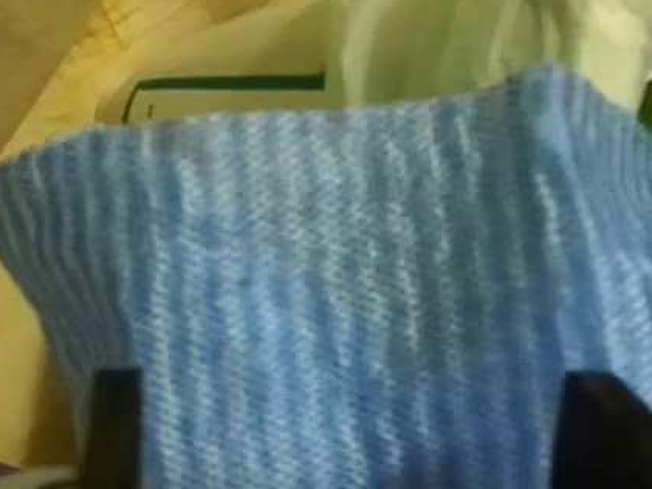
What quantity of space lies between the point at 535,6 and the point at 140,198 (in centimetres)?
9.1

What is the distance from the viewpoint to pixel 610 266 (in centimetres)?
18.6

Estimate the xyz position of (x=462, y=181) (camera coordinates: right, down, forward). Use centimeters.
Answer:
(2.1, -1.0, 18.8)

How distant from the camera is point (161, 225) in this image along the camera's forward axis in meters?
0.178

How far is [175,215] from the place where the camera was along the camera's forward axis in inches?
7.07

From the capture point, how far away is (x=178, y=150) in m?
0.183

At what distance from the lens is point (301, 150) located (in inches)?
7.43

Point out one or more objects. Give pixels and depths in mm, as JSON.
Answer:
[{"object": "wipe", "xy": [319, 259], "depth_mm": 185}]

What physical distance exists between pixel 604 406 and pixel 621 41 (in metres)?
0.088

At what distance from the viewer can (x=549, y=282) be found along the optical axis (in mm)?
183

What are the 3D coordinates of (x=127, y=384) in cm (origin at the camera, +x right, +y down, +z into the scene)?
(-2.7, 1.9, 15.1)

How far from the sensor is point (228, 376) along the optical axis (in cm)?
17.7

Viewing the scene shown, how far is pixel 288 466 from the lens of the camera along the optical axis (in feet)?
0.583

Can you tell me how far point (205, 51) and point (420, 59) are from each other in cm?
11.6

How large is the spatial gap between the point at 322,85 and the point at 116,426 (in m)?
0.163
